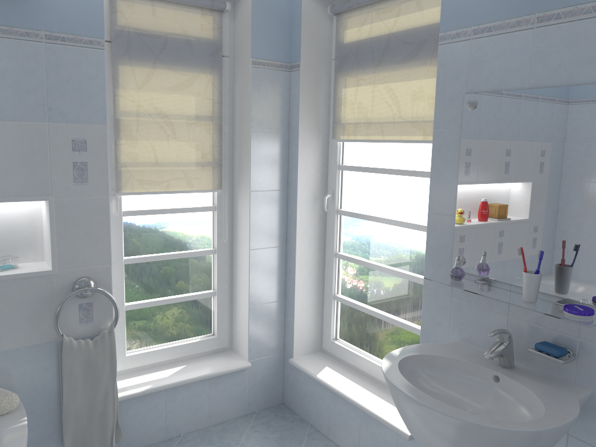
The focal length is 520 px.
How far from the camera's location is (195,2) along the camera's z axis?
106 inches

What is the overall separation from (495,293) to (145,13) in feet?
6.89

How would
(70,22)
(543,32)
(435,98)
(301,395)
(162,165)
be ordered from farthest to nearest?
1. (301,395)
2. (162,165)
3. (70,22)
4. (435,98)
5. (543,32)

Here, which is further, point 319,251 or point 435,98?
point 319,251

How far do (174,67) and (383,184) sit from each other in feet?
4.11

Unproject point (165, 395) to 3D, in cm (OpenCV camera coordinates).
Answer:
(-71, 92, 275)

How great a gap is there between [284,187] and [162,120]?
0.78 metres

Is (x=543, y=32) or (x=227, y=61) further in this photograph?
(x=227, y=61)

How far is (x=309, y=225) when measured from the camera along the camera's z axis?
3020 millimetres

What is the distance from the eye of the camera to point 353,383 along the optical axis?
9.12ft

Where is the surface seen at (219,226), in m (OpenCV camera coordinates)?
(-0.46, 0.02, 3.00)

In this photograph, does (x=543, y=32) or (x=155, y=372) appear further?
(x=155, y=372)

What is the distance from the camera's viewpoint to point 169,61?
2688 mm

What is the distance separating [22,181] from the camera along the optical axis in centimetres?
223

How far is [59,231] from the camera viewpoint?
234 centimetres

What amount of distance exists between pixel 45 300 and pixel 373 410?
162 centimetres

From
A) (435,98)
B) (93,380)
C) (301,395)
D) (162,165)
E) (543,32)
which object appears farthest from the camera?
(301,395)

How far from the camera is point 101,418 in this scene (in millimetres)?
2494

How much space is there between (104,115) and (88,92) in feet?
0.39

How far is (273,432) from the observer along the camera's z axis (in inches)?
114

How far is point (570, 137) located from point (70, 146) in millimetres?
2007

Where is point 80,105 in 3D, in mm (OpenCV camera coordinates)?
(-976, -532, 2317)

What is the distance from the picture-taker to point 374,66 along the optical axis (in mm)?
2606
